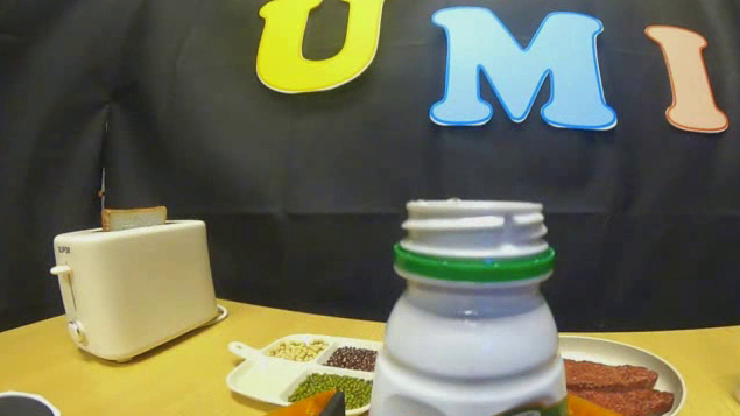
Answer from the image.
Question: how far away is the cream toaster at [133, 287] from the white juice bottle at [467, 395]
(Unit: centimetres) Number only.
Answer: 43.3

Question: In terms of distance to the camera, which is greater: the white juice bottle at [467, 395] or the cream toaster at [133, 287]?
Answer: cream toaster

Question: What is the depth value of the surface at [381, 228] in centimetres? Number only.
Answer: 66.8

